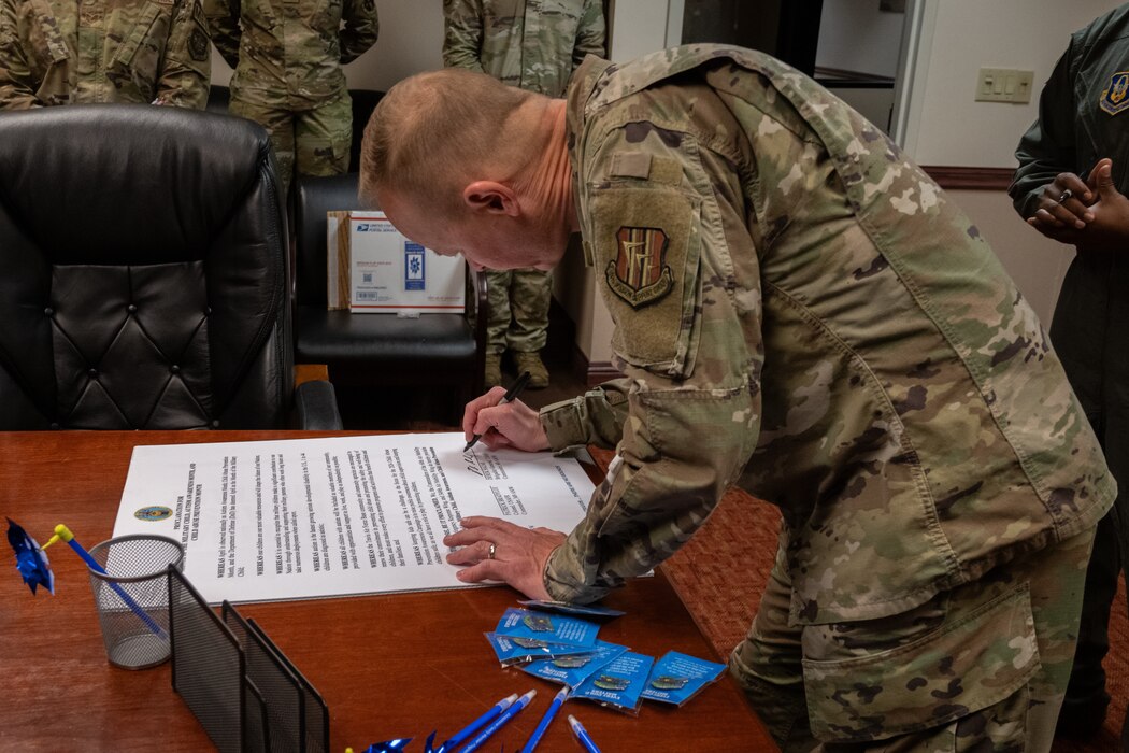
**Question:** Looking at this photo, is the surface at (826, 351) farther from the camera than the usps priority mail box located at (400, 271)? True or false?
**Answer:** False

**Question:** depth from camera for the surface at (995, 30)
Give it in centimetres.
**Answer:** 366.6 cm

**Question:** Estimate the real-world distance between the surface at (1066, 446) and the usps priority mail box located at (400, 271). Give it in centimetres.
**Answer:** 222.9 cm

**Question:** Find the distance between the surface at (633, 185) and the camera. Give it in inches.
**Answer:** 50.6 in

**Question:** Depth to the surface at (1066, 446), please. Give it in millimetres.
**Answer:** 1409 mm

